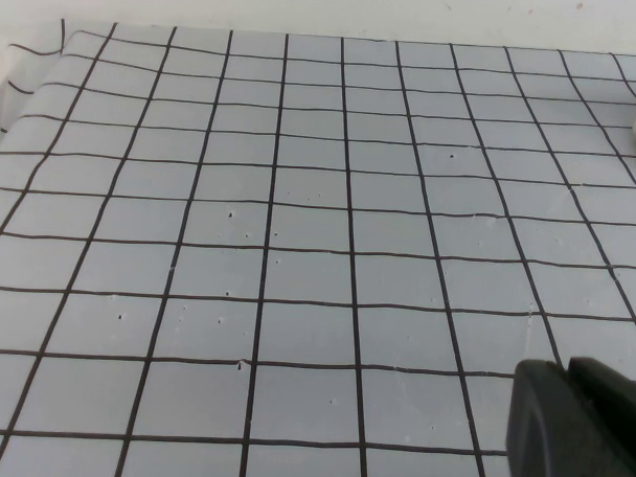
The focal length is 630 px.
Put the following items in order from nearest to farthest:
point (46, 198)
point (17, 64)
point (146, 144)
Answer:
point (46, 198) → point (146, 144) → point (17, 64)

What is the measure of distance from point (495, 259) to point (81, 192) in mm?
249

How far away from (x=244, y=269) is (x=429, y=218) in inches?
4.78

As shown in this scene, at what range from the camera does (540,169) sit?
1.436 feet

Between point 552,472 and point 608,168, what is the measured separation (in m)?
0.411

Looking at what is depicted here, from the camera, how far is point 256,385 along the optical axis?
286 millimetres

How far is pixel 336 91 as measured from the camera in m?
0.506

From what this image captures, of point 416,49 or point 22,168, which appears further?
point 416,49

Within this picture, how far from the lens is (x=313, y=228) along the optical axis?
37.3 cm

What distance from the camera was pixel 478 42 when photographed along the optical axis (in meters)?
0.584

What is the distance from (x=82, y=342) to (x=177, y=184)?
132mm

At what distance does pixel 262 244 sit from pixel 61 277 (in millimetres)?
107

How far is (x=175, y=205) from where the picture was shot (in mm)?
381

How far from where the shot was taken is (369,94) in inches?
19.87

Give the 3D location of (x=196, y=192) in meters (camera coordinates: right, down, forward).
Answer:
(-0.076, -0.028, 0.393)

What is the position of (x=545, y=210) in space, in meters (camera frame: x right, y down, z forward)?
(0.143, -0.017, 0.402)

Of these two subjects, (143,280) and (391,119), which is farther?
(391,119)

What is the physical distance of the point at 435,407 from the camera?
284 millimetres

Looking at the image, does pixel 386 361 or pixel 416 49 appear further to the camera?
pixel 416 49

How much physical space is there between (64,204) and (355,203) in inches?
6.86

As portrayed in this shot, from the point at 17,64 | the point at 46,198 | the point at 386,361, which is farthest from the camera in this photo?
the point at 17,64

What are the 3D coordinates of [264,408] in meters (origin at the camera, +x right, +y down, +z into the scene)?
(-0.024, 0.075, 0.277)

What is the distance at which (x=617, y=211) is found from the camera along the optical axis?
406 millimetres
